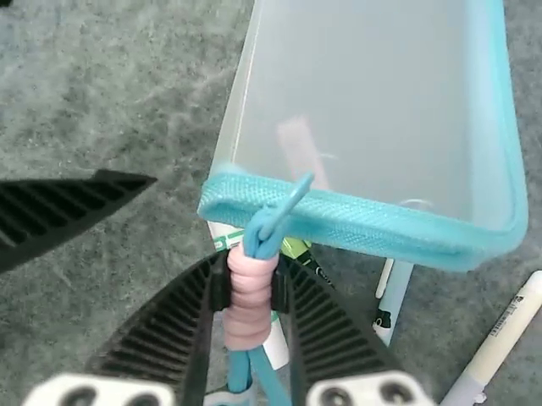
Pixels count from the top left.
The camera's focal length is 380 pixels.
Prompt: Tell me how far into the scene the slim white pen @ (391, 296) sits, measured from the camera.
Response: About 0.202 meters.

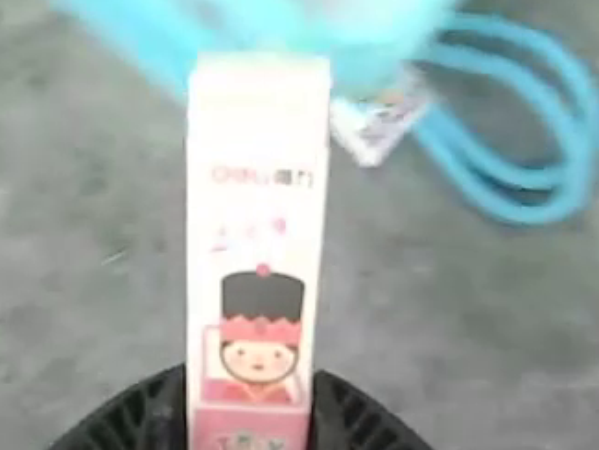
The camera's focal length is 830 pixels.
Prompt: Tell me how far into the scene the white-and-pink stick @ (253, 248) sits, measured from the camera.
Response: About 0.110 meters.

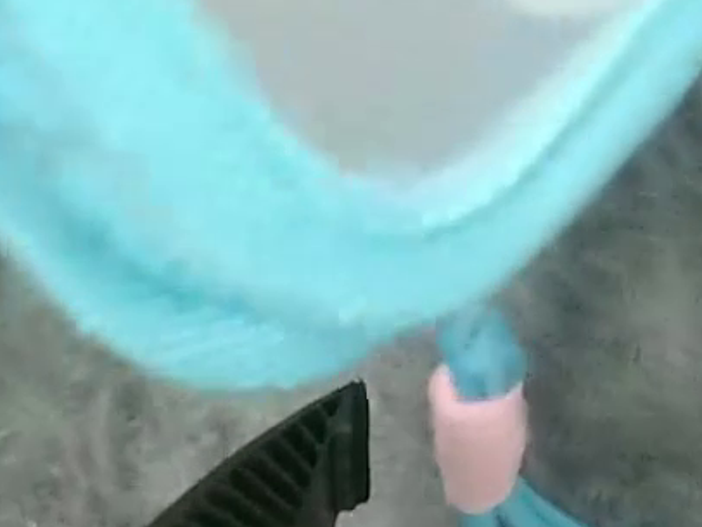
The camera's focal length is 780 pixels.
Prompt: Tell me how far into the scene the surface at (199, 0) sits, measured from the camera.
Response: About 0.157 meters.

